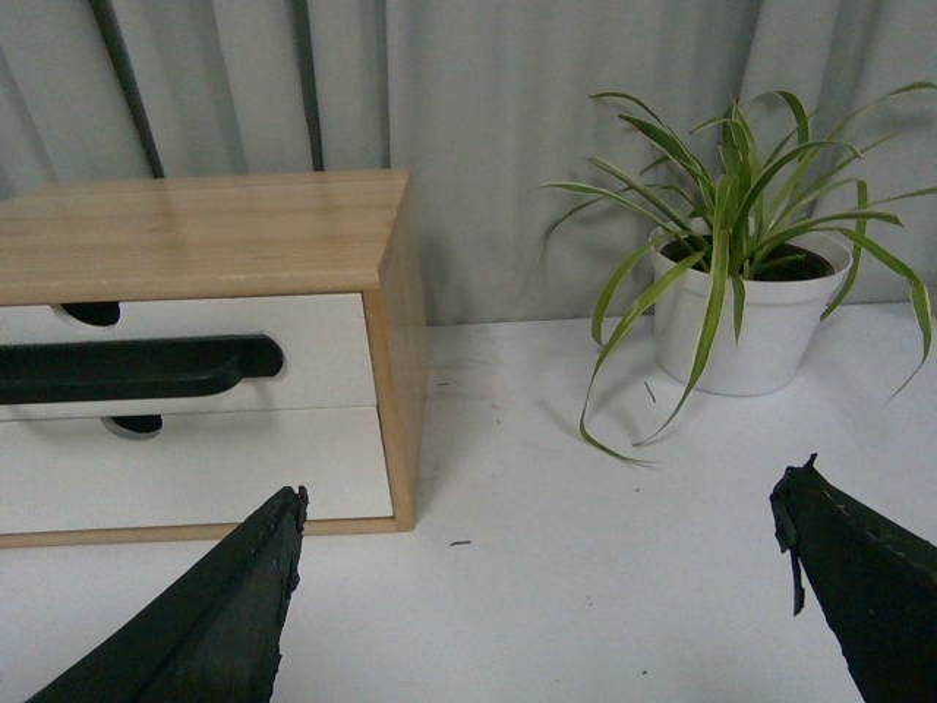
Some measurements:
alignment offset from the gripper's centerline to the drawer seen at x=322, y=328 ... Left: 95 mm, then down: 88 mm.
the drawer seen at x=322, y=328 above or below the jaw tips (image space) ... Above.
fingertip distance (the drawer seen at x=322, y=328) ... 265 mm.
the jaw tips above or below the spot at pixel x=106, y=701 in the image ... Above.
